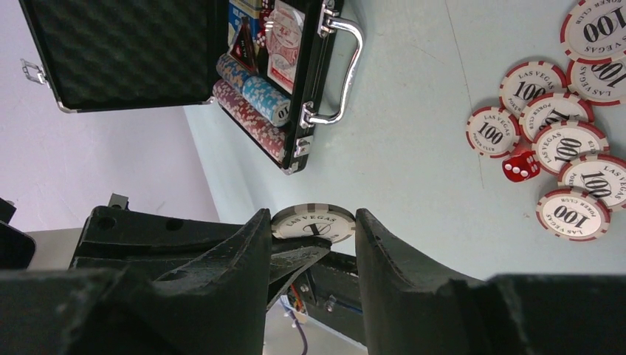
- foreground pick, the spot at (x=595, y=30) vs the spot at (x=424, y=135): the spot at (x=595, y=30)
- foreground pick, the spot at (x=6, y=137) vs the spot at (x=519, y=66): the spot at (x=519, y=66)
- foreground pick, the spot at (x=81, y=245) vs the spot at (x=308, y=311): the spot at (x=81, y=245)
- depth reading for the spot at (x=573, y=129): 19.5 centimetres
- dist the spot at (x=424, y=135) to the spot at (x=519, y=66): 9.2 centimetres
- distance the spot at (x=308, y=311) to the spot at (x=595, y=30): 52.8 centimetres
